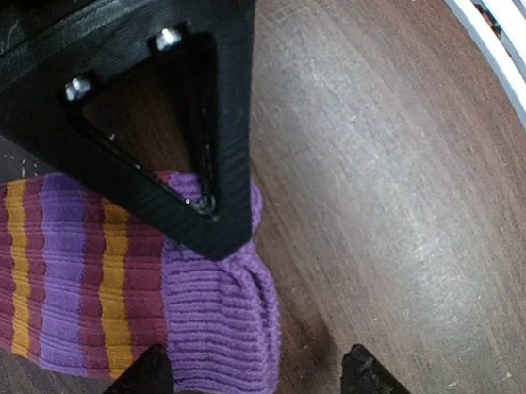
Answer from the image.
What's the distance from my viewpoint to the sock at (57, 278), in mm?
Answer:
109 millimeters.
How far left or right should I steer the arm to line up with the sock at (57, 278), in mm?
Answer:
80 millimeters to the left.
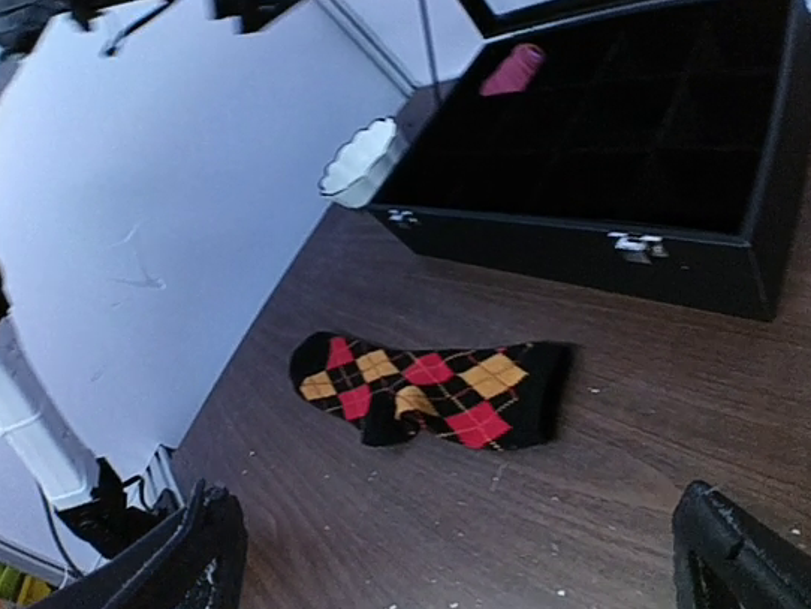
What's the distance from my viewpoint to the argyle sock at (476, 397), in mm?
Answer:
347 millimeters.
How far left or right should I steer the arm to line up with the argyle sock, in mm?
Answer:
17 millimeters to the right.
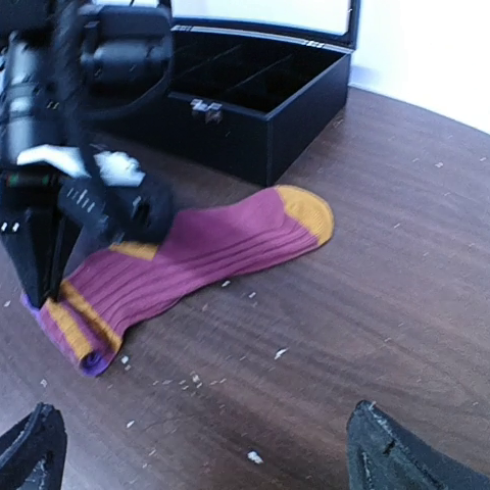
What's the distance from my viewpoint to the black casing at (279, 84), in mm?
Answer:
403 millimeters.
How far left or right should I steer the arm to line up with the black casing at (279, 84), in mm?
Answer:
99 millimeters to the right.
